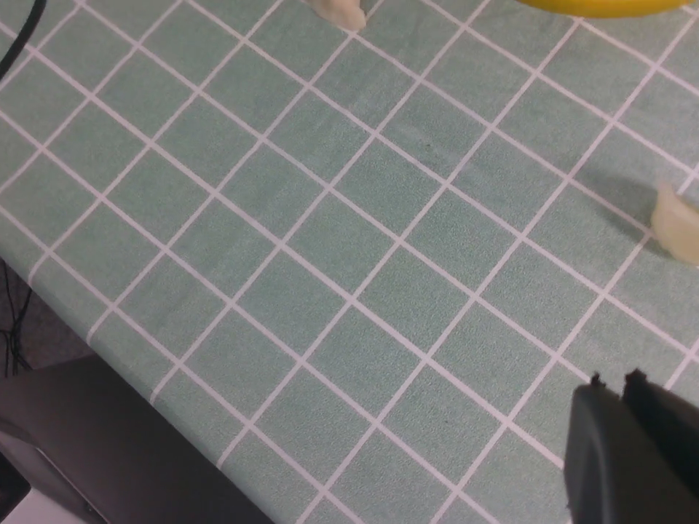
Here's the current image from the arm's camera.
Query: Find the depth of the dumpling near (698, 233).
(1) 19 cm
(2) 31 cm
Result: (2)
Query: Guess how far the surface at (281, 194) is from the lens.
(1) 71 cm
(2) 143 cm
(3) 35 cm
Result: (3)
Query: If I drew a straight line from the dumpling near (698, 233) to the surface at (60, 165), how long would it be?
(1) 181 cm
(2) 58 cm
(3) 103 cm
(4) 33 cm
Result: (4)
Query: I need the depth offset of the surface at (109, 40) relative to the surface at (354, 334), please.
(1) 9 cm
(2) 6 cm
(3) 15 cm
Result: (2)
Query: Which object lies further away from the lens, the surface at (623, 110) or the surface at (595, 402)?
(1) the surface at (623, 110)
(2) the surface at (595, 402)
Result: (1)
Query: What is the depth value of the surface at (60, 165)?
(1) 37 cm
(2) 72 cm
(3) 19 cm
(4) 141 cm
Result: (1)
